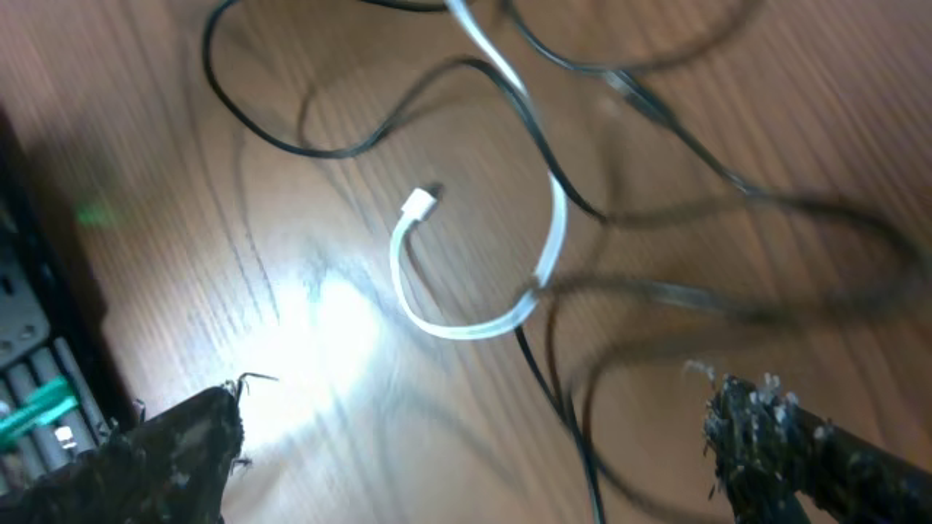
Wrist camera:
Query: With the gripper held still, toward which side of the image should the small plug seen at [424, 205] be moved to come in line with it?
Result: right
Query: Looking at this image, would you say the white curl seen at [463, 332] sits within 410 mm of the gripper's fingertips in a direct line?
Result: yes
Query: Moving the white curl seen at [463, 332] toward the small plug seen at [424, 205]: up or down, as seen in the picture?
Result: up
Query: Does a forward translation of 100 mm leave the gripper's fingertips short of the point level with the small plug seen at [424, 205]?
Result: yes
